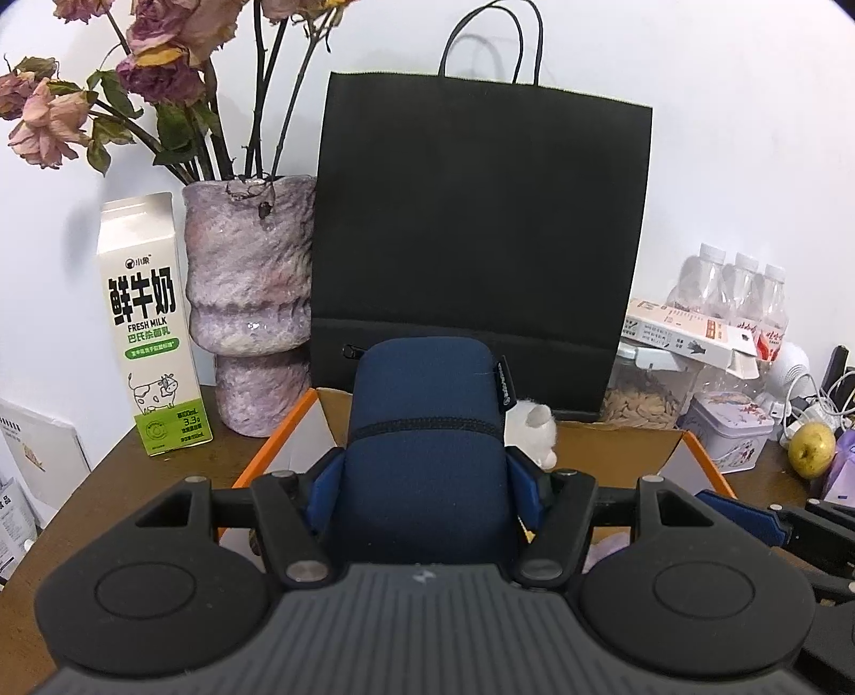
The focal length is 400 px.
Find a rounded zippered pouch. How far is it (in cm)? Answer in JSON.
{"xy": [428, 428], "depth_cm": 13.6}
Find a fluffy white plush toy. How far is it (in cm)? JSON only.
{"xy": [535, 428], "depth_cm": 25.4}
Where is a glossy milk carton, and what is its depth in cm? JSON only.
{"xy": [147, 332], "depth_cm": 27.4}
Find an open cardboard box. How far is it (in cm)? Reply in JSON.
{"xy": [615, 444], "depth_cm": 30.0}
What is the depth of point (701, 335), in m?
0.28
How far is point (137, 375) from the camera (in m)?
0.28
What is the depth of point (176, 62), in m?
0.15
